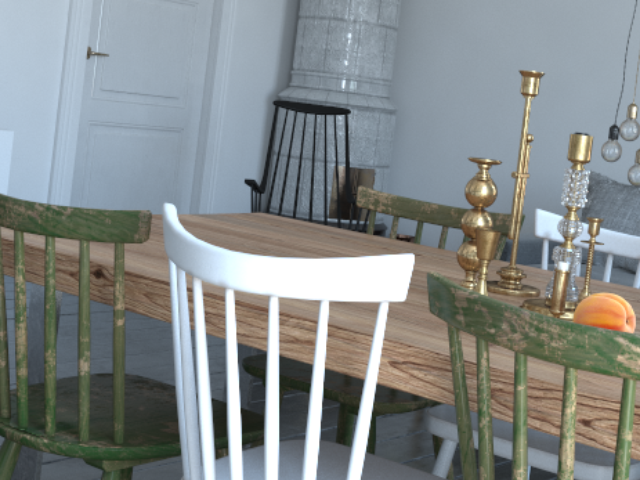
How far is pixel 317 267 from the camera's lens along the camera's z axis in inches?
60.6

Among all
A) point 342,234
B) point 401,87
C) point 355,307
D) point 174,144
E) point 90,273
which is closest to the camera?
point 355,307

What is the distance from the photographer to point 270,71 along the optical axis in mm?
7353

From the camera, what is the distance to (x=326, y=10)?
703 cm

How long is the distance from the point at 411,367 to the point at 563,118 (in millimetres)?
5350

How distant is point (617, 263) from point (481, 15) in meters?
1.99

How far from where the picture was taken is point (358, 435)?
1597 mm

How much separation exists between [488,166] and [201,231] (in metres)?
0.84

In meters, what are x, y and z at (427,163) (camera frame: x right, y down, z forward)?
(0.65, -0.46, 7.34)

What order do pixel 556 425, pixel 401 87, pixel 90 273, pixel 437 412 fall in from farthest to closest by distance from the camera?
1. pixel 401 87
2. pixel 437 412
3. pixel 90 273
4. pixel 556 425

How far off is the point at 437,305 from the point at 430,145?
5.88 metres

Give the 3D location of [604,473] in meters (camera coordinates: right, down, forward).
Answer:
(0.50, 0.41, 2.16)

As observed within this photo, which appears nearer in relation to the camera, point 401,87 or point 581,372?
point 581,372

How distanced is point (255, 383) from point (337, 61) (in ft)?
10.1

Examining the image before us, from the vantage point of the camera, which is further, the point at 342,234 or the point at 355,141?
the point at 355,141

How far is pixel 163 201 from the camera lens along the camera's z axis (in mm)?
6953

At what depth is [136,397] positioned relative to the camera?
227 cm

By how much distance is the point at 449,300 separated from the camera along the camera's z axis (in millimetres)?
1470

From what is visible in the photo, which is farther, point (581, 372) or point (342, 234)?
point (342, 234)

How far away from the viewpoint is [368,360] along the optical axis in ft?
5.39

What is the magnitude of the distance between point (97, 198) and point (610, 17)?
2.95 m

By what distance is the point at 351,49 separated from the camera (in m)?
7.02

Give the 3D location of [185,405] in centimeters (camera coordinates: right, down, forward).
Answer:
(-19, 23, 176)
